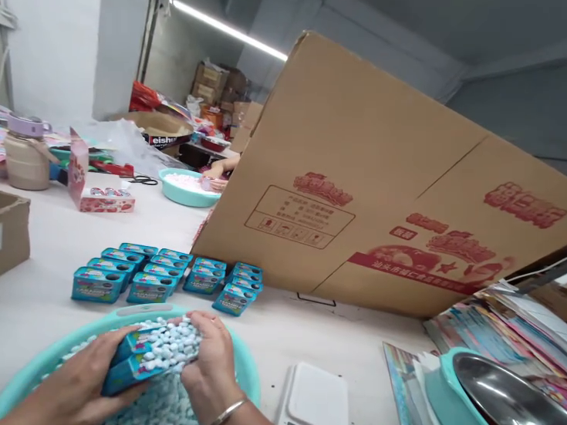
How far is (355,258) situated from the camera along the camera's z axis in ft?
2.292

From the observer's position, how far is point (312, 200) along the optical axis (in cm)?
57.5

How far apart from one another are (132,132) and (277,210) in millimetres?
1071

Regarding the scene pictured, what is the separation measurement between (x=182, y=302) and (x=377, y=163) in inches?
24.39

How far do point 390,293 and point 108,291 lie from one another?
0.826 meters

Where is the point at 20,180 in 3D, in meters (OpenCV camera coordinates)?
(-0.788, -0.126, 0.714)

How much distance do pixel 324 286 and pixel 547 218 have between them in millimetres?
642

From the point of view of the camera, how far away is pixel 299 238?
64.0 centimetres

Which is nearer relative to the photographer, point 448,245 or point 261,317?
point 261,317

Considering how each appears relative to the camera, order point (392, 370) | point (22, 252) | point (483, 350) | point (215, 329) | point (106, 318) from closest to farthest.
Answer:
point (215, 329)
point (106, 318)
point (22, 252)
point (392, 370)
point (483, 350)

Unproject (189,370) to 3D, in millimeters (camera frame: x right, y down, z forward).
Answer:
(-116, 257, 263)

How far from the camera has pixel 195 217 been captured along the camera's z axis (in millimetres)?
977

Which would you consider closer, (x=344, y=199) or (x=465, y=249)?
(x=344, y=199)

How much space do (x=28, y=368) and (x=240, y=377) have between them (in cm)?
28.5

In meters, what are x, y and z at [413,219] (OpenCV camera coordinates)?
(0.329, 0.027, 0.623)

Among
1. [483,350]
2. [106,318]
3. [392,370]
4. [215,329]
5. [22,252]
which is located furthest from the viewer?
[483,350]

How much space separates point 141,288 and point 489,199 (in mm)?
845

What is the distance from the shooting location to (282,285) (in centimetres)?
74.0

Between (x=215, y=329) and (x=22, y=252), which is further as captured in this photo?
(x=22, y=252)

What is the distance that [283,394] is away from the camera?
0.424 metres

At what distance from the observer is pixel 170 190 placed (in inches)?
40.13

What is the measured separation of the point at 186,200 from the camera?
1.006 m

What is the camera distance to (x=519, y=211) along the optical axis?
2.086 ft
